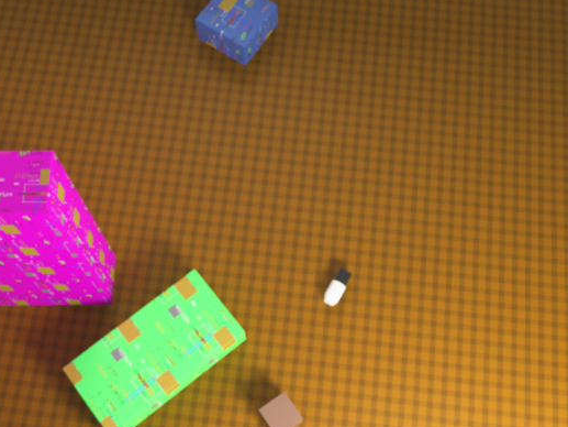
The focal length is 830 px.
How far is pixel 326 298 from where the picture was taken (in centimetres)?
90.5

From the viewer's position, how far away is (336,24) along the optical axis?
1.049 meters

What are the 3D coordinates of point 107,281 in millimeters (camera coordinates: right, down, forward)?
(-190, 72, 887)

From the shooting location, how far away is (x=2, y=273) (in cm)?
80.3

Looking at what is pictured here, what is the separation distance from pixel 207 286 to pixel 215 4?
355 mm

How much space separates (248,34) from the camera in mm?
993

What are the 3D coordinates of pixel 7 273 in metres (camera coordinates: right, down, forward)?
(-0.269, 0.058, 0.804)

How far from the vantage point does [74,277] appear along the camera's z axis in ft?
2.690

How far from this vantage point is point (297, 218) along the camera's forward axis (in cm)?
95.4

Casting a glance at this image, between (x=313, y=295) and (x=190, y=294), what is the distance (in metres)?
0.138

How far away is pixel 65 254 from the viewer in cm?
75.2

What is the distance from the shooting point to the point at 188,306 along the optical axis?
0.876 meters

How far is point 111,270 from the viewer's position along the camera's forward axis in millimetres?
911

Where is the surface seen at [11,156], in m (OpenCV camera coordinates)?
(-0.223, -0.046, 0.674)

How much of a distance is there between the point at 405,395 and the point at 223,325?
0.679 feet
